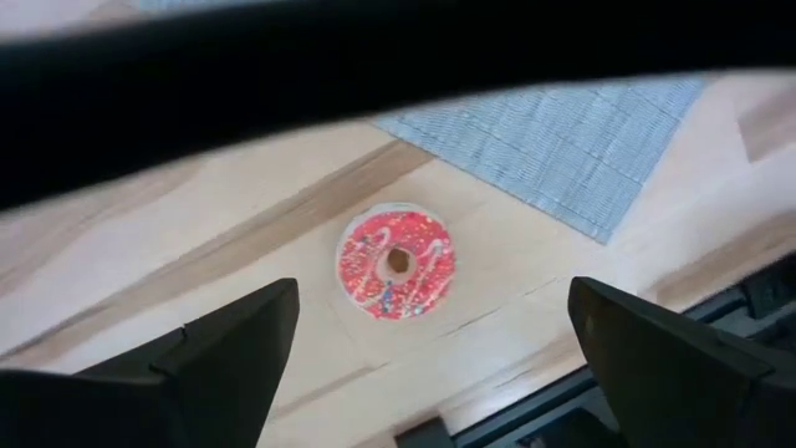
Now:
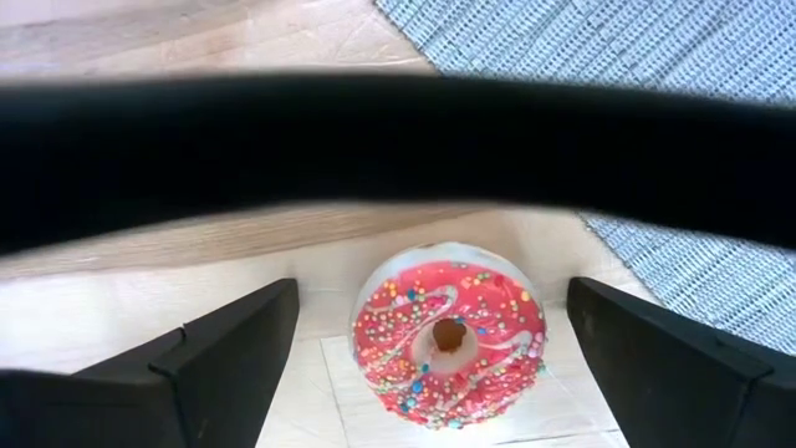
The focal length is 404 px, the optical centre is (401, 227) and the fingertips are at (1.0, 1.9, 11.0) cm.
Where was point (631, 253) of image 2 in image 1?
[493, 175]
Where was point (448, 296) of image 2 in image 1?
[384, 233]
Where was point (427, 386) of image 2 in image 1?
[393, 292]
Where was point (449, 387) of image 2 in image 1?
[406, 289]
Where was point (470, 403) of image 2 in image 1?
[422, 294]
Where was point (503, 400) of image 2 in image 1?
[440, 285]
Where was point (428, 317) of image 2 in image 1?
[378, 250]
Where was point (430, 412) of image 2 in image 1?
[401, 307]
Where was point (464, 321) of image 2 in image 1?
[401, 246]
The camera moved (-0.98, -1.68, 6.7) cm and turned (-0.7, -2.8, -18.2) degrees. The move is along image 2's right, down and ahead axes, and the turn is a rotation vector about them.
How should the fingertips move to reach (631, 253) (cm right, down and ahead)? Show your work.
Match in image 1: (493, 175)
Lens distortion: small
With the camera's turn undone = (493, 175) rotated by (0.7, 2.8, 18.2) degrees = (526, 204)
Parallax in x = 526 − 631 = -105 px
Pixels from centre = 526 − 401 = 125 px
Depth = (focal length × move right − pixels from centre × move ahead) ÷ parallax = (404 × (-0.98) − 125 × 6.7) ÷ (-105) = (-395.92 − 837.5) ÷ (-105) = -1233.42 ÷ (-105) = 11.7 cm
Right of the camera = (x − centre x) × depth ÷ focal length = (631 − 401) × 11.7 ÷ 404 = 6.7 cm
Down from the camera = (y − centre y) × depth ÷ focal length = (253 − 227) × 11.7 ÷ 404 = 0.8 cm
From the fingertips = (right, down, depth) − fingertips = (6.7, 0.8, 11.7) − (1.0, 1.9, 11.0) = (5.7, -1.1, 0.7) cm
Is that point where the fingertips would close? no
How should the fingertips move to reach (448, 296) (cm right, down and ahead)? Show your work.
Match in image 1: (384, 233)
Lens distortion: small
With the camera's turn undone = (384, 233) rotated by (0.7, 2.8, 18.2) degrees = (403, 226)
Parallax in y = 226 − 296 = -70 px
Pixels from centre = 226 − 227 = -1 px
Depth = (focal length × move down − pixels from centre × move ahead) ÷ parallax = (404 × (-1.68) − (-1) × 6.7) ÷ (-70) = (-678.72 − (-6.7)) ÷ (-70) = -672.02 ÷ (-70) = 9.6 cm
Right of the camera = (x − centre x) × depth ÷ focal length = (448 − 401) × 9.6 ÷ 404 = 1.1 cm
Down from the camera = (y − centre y) × depth ÷ focal length = (296 − 227) × 9.6 ÷ 404 = 1.6 cm
From the fingertips = (right, down, depth) − fingertips = (1.1, 1.6, 9.6) − (1.0, 1.9, 11.0) = (0.1, -0.3, -1.4) cm
Is that point where the fingertips would close? yes
